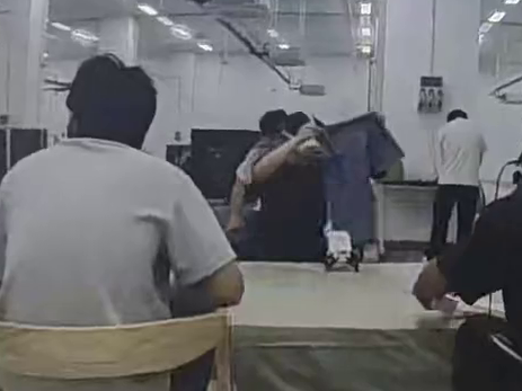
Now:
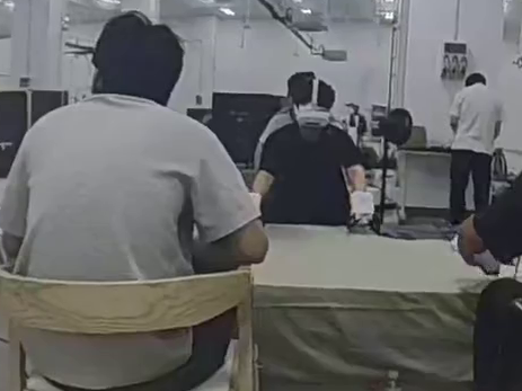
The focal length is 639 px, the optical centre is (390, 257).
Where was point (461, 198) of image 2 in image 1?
[443, 231]
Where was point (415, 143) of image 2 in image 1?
[394, 177]
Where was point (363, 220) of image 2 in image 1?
[341, 258]
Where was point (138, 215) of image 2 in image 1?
[114, 260]
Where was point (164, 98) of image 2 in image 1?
[138, 141]
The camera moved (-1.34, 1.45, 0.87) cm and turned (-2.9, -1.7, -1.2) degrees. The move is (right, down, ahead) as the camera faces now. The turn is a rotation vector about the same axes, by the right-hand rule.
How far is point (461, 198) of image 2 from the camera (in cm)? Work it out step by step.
Same point in image 1: (443, 231)
Lens distortion: small
Without the rotation = (443, 231) rotated by (2.9, 1.7, 1.2) degrees = (463, 200)
Disparity in x = 463 - 461 = 2 px, too small to triangulate
Depth: about 591.6 cm
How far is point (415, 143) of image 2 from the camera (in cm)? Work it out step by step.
Same point in image 1: (394, 177)
Lens distortion: small
Without the rotation = (394, 177) rotated by (2.9, 1.7, 1.2) degrees = (415, 144)
Disparity in y = 144 - 143 = 1 px, too small to triangulate
Depth: about 605.9 cm
